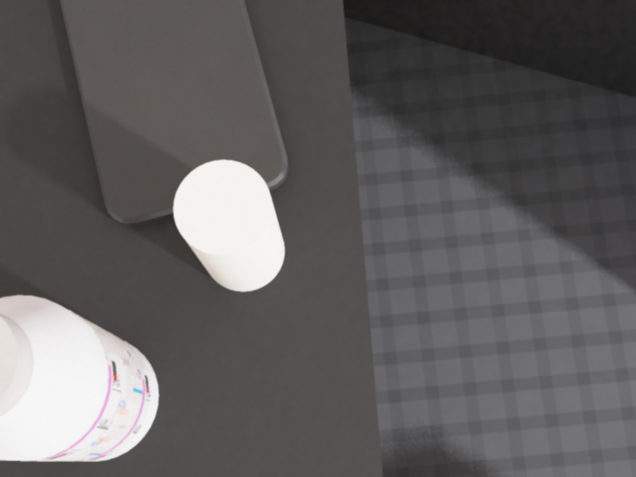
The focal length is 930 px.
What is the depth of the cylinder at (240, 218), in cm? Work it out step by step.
True size ~ 3.1 cm
Edge pixels: (195, 252), (270, 197)
Size in the image = sqrt((270 - 195)**2 + (252 - 197)**2) = 93 px
Depth = focal length * true size / size in the image = 930 * 3.1 / 93 = 31.0 cm
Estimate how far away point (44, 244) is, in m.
0.38
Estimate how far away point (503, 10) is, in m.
0.56
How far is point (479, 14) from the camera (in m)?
0.57
